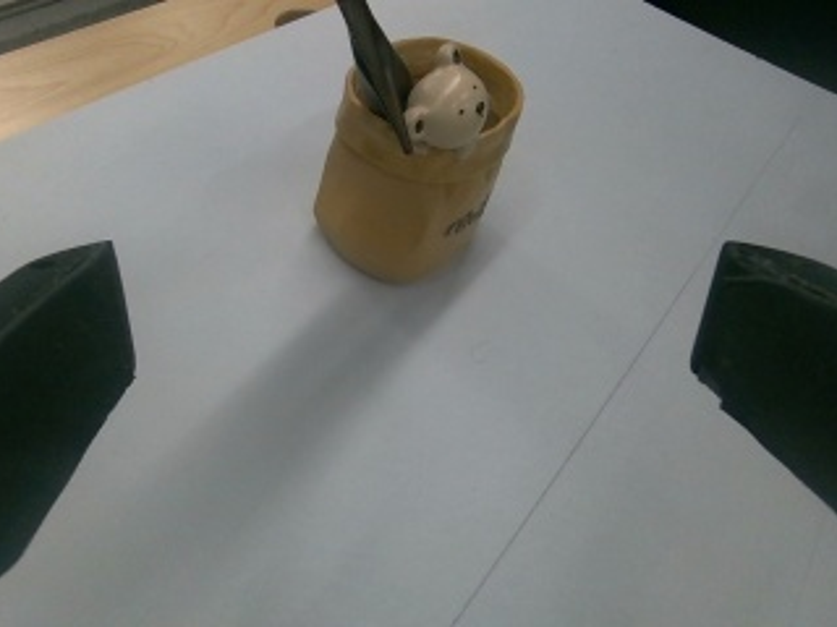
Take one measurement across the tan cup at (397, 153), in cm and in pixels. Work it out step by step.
True size: about 6.9 cm
Opposite edges: (336, 133), (493, 185)
Size in pixels = sqrt((493 - 336)^2 + (185 - 133)^2) = 165 px
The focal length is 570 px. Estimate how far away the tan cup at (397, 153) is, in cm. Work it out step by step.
Distance = focal length * true size / size in pixels = 570 * 6.9 / 165 = 23.8 cm
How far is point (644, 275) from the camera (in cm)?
29.4
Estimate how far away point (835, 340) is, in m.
0.063
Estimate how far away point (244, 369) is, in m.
0.228
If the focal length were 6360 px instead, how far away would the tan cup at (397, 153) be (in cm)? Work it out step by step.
Distance = focal length * true size / size in pixels = 6360 * 6.9 / 165 = 266.0 cm
